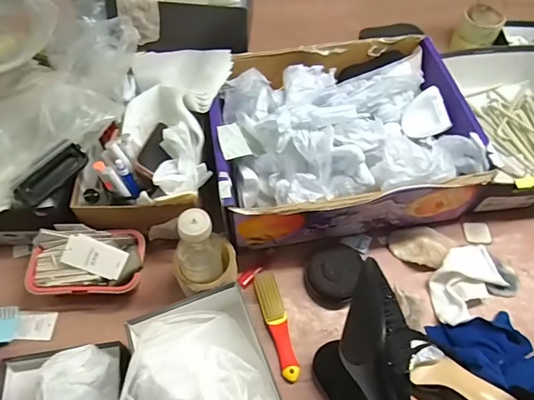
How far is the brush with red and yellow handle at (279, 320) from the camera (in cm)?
63.3
